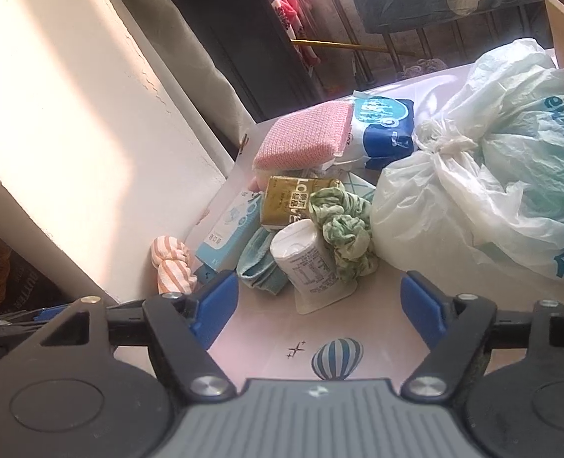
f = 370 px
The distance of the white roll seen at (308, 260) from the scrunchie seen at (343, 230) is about 4 centimeters.
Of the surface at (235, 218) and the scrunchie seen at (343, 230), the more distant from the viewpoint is the surface at (235, 218).
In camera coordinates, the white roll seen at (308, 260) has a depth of 31 centimeters.
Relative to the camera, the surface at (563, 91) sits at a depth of 22 centimeters.
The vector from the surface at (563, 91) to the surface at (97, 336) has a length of 34 centimeters.
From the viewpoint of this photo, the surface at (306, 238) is 32 centimeters away.
